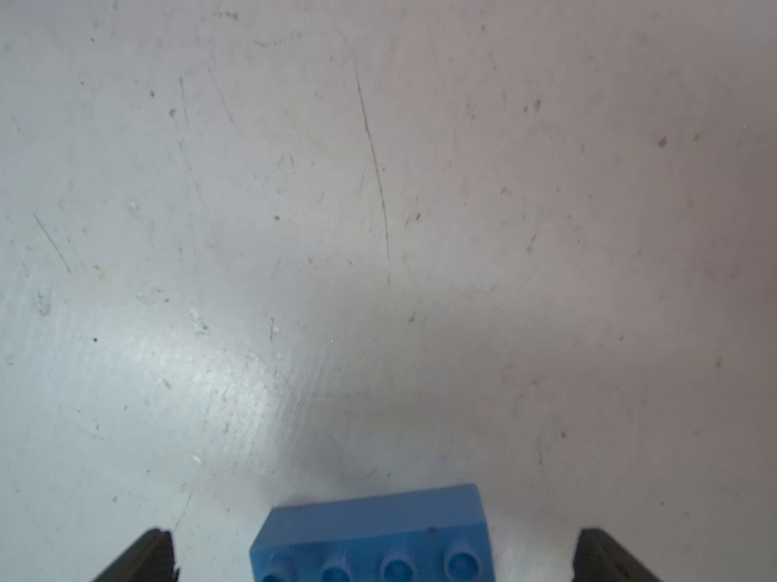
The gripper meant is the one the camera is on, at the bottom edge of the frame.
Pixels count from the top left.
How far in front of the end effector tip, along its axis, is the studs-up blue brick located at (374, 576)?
1.0 centimeters
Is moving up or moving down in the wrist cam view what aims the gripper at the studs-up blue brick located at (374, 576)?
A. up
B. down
B
